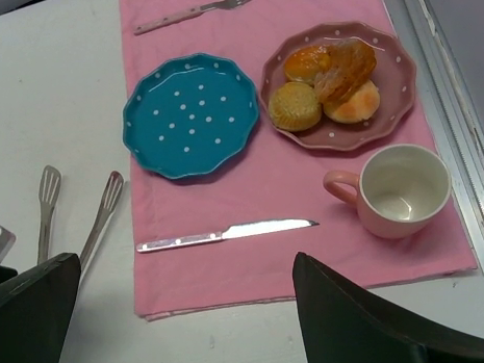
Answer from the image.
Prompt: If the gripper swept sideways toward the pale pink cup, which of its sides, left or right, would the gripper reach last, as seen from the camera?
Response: Right.

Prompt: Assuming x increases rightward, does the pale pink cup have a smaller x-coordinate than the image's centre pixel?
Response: No.

